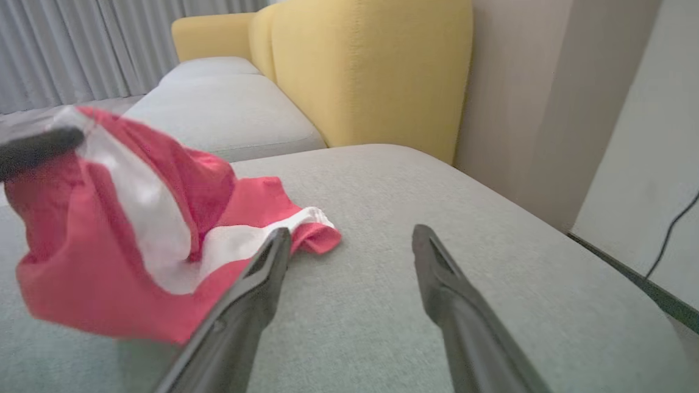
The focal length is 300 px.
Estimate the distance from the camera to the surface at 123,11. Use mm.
approx. 2823 millimeters

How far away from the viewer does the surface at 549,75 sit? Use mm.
approx. 553 millimeters

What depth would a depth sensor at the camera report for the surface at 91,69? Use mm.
approx. 2901 millimeters

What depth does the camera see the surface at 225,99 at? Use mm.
approx. 941 millimeters

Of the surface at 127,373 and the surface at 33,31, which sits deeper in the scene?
the surface at 33,31

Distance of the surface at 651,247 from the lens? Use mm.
approx. 646 millimeters

